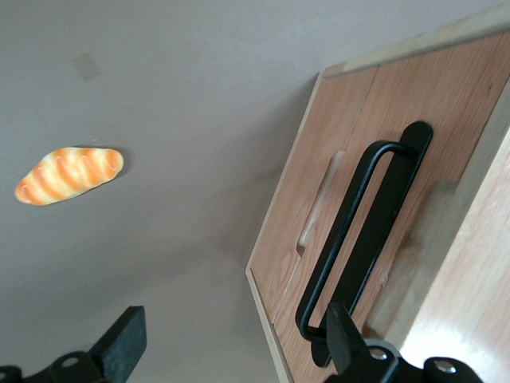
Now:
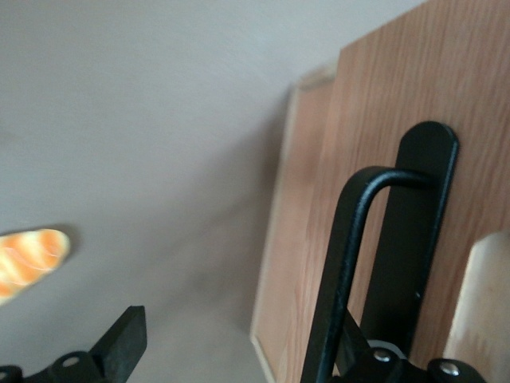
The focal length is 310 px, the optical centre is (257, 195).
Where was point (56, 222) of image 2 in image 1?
[117, 145]
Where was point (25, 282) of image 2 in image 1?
[90, 184]
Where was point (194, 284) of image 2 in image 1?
[210, 217]
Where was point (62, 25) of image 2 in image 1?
out of view
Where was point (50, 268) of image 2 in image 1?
[108, 178]
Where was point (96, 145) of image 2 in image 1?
[158, 92]
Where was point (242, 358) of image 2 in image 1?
[235, 286]
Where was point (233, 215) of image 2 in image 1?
[251, 168]
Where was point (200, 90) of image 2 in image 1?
[245, 64]
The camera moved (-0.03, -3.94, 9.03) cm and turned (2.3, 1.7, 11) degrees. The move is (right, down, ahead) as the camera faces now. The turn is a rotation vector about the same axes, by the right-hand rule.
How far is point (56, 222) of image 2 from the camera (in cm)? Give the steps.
In image 1: (117, 145)
Lens distortion: small
With the camera's turn undone = (117, 145) rotated by (-2.3, -1.7, -11) degrees = (101, 186)
Shift in x = 101 - 56 = 45 px
Pixels from centre = 101 - 257 = -156 px
Depth = (focal length * move right - pixels from centre * move ahead) / shift = (310 * (-0.03) - (-156) * 9.03) / 45 = (-9.3 - (-1408.68)) / 45 = 1399.38 / 45 = 31.1 cm
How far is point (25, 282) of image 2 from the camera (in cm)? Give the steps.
In image 1: (90, 184)
Lens distortion: small
With the camera's turn undone = (90, 184) rotated by (-2.3, -1.7, -11) degrees = (80, 230)
Shift in x = 80 - 25 = 55 px
Pixels from centre = 80 - 257 = -177 px
Depth = (focal length * move right - pixels from centre * move ahead) / shift = (310 * (-0.03) - (-177) * 9.03) / 55 = (-9.3 - (-1598.31)) / 55 = 1589.01 / 55 = 28.9 cm
